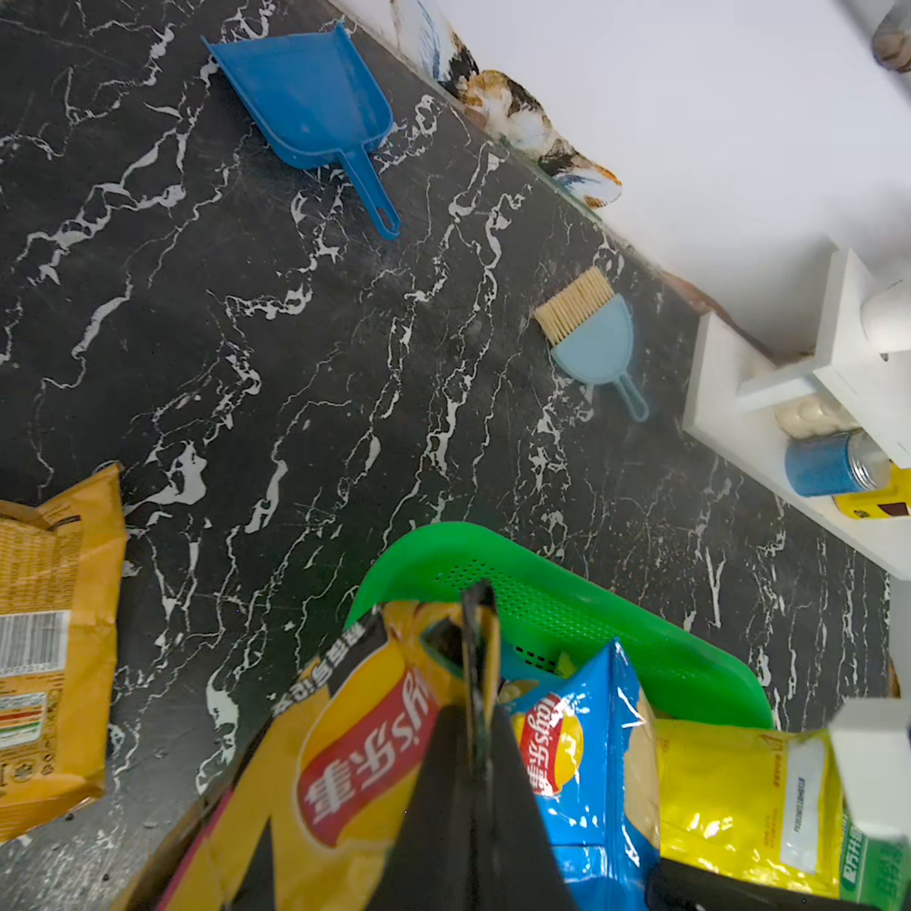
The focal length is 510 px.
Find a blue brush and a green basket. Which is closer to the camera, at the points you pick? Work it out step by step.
Blue brush: at (585, 320), depth ≈ 52.6 cm
Green basket: at (560, 615), depth ≈ 37.2 cm
Compare the depths: 37.2 < 52.6
Answer: green basket
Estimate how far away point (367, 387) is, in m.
0.410
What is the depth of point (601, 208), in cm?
59.4
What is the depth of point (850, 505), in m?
0.650
